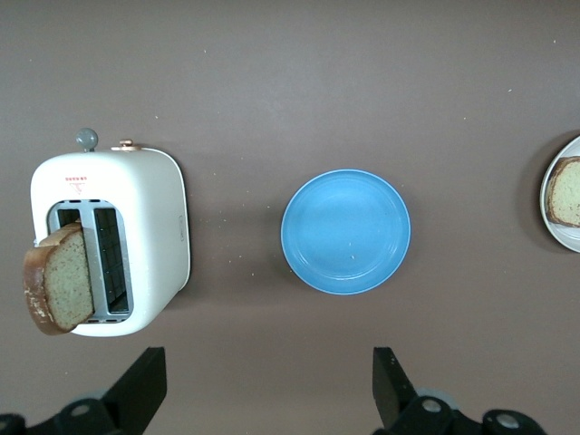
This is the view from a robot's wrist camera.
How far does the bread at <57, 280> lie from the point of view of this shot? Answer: Depth: 35.9 cm.
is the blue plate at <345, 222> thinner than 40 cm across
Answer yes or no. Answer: Yes.
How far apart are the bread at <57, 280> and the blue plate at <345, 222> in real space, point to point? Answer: Best guess: 38.3 cm.
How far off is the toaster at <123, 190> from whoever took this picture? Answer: 39.0 cm or so.
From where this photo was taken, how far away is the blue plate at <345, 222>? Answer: It's about 55.1 cm away.
